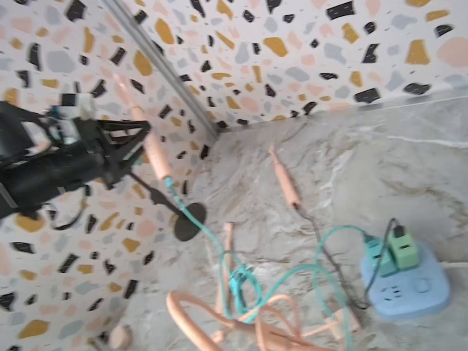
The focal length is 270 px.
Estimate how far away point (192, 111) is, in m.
0.94
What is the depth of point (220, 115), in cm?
93.2
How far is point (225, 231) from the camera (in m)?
0.68
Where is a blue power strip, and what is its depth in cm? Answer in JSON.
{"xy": [406, 296], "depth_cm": 36.8}
